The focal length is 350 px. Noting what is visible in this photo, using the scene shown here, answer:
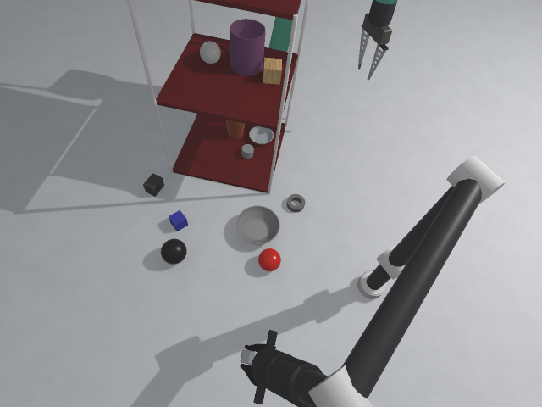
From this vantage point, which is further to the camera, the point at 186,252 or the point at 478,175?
the point at 186,252

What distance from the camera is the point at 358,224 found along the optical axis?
1.053m

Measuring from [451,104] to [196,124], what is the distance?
1.001 metres

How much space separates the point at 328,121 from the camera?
127.6 centimetres

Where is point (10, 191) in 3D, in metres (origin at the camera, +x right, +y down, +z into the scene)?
(-0.753, -0.036, 1.008)

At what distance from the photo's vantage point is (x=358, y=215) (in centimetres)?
106.9

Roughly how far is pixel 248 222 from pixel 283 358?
54.6 cm

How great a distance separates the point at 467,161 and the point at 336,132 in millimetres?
749

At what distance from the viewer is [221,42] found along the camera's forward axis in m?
1.002

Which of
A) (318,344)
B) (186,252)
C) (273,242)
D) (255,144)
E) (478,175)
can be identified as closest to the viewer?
(478,175)

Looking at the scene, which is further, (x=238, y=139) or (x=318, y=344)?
(x=238, y=139)

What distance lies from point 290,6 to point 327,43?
3.275 feet

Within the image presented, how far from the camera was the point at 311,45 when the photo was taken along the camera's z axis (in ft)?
4.978

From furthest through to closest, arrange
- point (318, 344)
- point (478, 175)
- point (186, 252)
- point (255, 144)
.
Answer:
1. point (255, 144)
2. point (186, 252)
3. point (318, 344)
4. point (478, 175)

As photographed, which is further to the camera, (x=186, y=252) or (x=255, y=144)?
(x=255, y=144)

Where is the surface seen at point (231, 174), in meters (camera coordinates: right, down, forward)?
(-0.124, -0.092, 1.098)

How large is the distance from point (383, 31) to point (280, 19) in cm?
28.4

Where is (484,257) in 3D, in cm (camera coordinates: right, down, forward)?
(63.3, 15.9, 103.1)

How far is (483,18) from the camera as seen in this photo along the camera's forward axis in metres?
1.773

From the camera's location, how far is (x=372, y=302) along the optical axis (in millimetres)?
927

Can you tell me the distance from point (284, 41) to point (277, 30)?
38 millimetres

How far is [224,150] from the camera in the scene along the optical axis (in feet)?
3.764

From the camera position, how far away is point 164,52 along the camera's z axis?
1.402 metres
